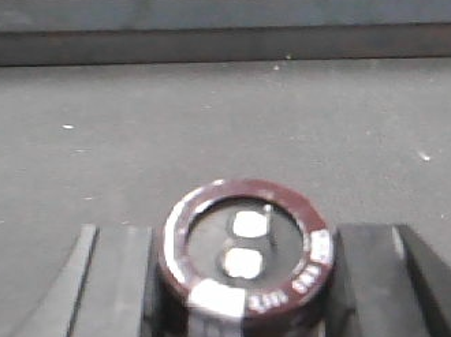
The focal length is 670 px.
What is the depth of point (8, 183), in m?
0.528
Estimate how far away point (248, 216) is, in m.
0.122
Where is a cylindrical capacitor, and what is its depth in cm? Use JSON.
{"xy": [246, 248], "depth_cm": 11.4}
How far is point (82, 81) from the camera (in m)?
0.663
